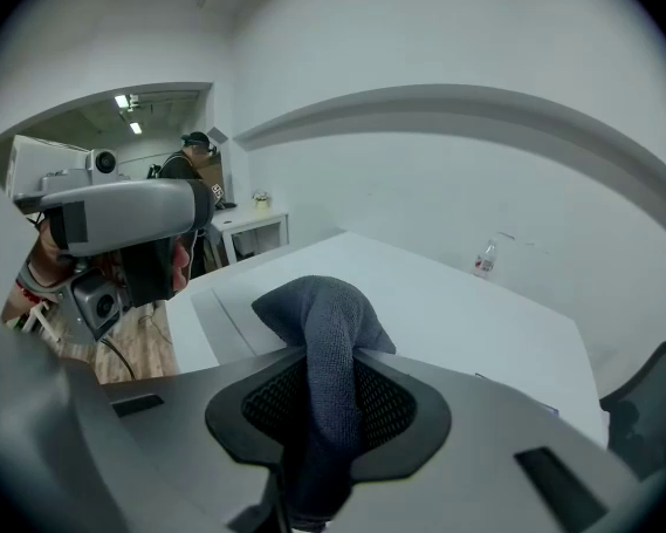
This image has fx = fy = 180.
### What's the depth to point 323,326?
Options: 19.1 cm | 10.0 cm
10.0 cm

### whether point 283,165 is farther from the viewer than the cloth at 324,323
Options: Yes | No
Yes

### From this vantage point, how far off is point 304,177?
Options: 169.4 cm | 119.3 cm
119.3 cm

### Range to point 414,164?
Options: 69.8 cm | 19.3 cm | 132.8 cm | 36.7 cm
69.8 cm

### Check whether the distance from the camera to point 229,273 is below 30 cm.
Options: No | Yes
No

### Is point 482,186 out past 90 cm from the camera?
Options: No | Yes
No

